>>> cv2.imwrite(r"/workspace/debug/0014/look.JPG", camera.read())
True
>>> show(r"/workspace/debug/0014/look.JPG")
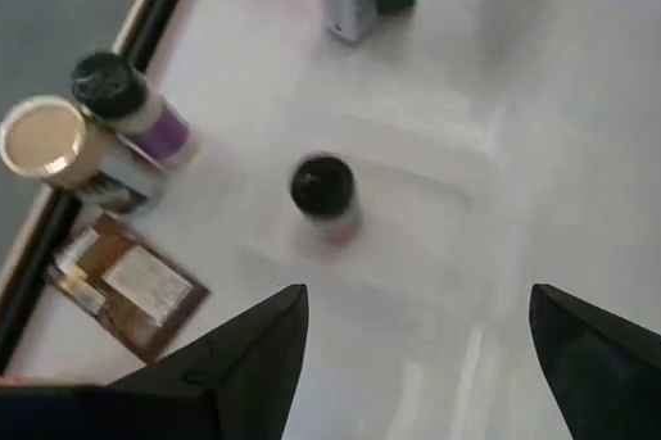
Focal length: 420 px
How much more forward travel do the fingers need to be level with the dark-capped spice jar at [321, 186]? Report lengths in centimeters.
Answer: 17 centimeters in the pointing direction.
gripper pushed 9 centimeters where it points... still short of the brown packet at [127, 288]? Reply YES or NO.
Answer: YES.
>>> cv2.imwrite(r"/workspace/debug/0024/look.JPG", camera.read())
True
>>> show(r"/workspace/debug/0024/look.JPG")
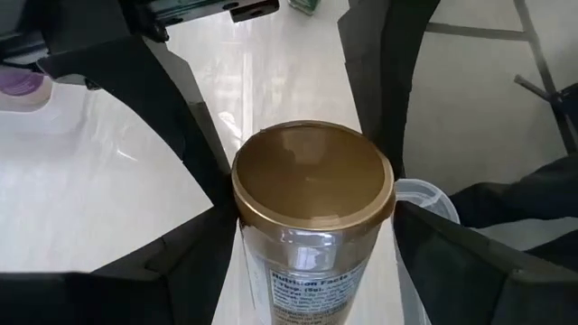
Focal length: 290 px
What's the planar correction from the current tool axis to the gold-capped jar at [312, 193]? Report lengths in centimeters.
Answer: About 0 centimeters left and 1 centimeter up.
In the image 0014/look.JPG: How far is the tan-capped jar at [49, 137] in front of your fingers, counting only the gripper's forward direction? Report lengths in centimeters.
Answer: About 19 centimeters along the axis.
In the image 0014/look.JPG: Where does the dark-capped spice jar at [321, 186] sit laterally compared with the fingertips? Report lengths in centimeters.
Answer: Something like 5 centimeters left.
